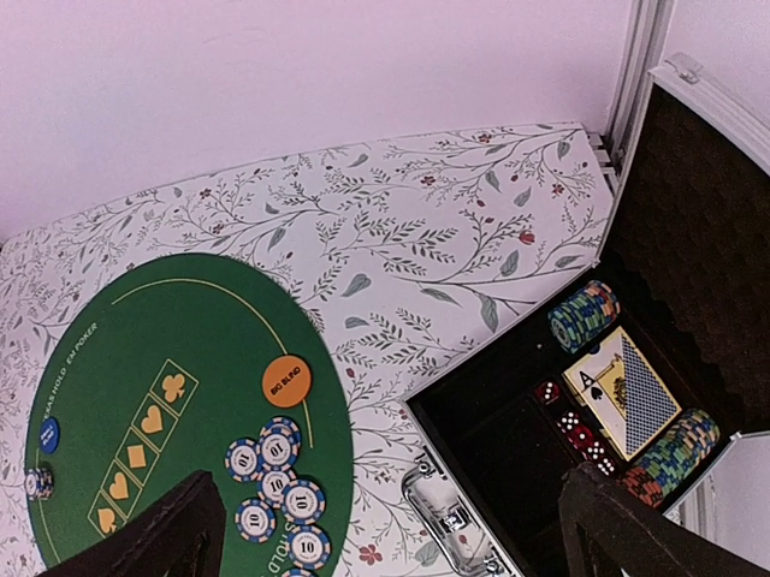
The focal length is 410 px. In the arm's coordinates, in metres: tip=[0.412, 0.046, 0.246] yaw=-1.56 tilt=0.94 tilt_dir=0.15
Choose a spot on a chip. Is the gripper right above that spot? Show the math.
Chip: pixel (303, 505)
Spot straight below the gripper: (446, 487)
Offset right in the image ≈ -0.119 m
Offset up in the image ≈ -0.016 m
Image right, in the arm's axes = (cos(yaw), sin(yaw)) = (cos(-1.56), sin(-1.56)) = (0.011, -1.000)
Image up, in the arm's axes = (-sin(yaw), cos(yaw)) = (1.000, 0.011)
Move = offset right × image right + offset up × image up = -0.119 × (0.011, -1.000) + (-0.016) × (1.000, 0.011) = (-0.017, 0.119) m
Goal = tip + move = (0.412, 0.046) + (-0.017, 0.119) = (0.395, 0.165) m
Distance to move = √((-0.017)² + 0.119²) = 0.120 m
Lined up (within 0.02 m)? 0.120 ≥ 0.02, so no
